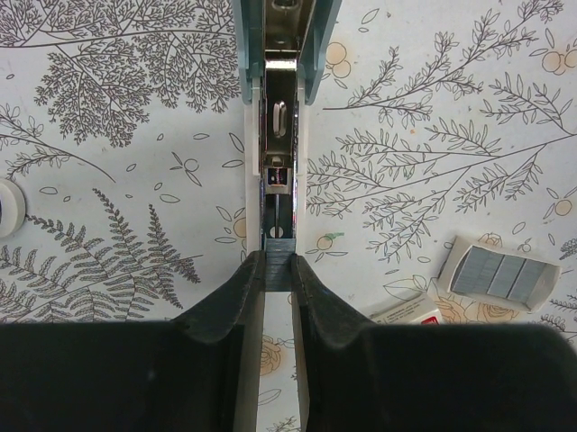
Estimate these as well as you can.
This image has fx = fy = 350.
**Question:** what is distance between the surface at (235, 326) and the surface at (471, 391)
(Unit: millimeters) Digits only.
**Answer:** 52

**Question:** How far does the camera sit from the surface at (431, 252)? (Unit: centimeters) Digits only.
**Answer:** 19.5

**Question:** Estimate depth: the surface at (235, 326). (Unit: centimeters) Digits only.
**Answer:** 7.4

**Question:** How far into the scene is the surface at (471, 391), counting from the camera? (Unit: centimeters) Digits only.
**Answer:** 3.0

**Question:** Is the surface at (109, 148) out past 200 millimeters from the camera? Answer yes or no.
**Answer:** No

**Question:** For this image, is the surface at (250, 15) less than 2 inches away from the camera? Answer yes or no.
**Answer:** No

